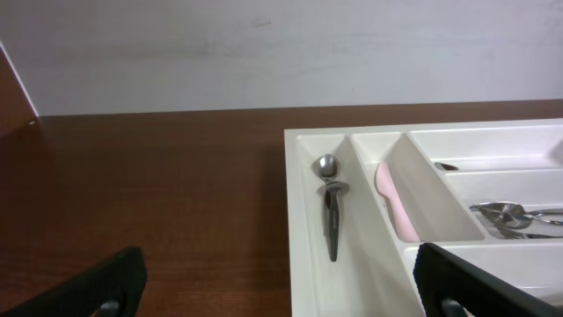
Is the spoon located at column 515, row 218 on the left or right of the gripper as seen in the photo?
Right
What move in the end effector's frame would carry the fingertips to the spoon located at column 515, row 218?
25.5 cm to the right, 12.3 cm down and 17.9 cm forward
